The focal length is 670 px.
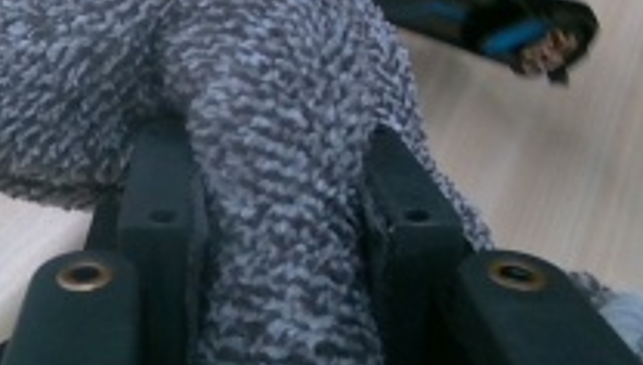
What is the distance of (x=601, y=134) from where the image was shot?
28.2 centimetres

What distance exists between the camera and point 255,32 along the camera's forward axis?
91mm

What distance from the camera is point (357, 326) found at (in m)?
0.08

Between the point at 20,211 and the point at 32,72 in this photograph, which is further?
the point at 20,211

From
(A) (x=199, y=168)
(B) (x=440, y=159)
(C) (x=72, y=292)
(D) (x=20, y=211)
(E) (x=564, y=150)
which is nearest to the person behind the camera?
(C) (x=72, y=292)

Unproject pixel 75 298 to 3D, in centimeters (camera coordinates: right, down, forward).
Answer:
(-2.5, 1.2, 6.5)

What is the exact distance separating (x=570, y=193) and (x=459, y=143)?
42mm

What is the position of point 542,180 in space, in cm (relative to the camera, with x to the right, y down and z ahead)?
(7.7, -0.1, 25.8)

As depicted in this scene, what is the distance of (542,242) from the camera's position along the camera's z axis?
242mm

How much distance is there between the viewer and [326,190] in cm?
8.5

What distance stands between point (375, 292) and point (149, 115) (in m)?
0.04

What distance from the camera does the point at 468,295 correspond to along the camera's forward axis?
0.07 m

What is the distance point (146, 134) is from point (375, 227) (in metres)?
0.03

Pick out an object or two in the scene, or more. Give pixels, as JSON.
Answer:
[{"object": "car", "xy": [489, 17]}]

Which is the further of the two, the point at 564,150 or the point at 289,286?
the point at 564,150

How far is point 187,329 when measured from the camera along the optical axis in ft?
0.25

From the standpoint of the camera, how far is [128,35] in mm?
92

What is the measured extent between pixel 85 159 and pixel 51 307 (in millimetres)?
43
